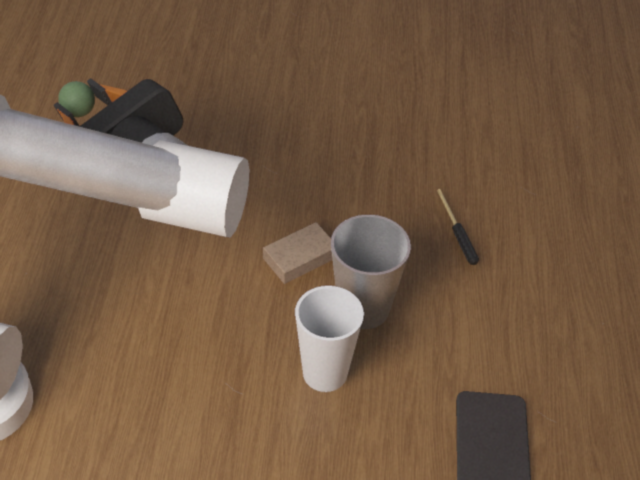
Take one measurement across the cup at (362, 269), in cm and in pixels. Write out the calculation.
Real span: about 7.5 cm
Edges: (333, 260), (399, 281)
Span in the image = sqrt((399 - 333)^2 + (281 - 260)^2) = 69 px
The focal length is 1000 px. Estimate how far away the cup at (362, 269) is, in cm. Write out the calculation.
Distance = focal length * real span / span in the image = 1000 * 7.5 / 69 = 108.7 cm
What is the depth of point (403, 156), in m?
1.32
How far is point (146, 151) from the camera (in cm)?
91.4
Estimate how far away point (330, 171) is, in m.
1.30
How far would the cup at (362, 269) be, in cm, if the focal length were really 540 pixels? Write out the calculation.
Distance = focal length * real span / span in the image = 540 * 7.5 / 69 = 58.7 cm
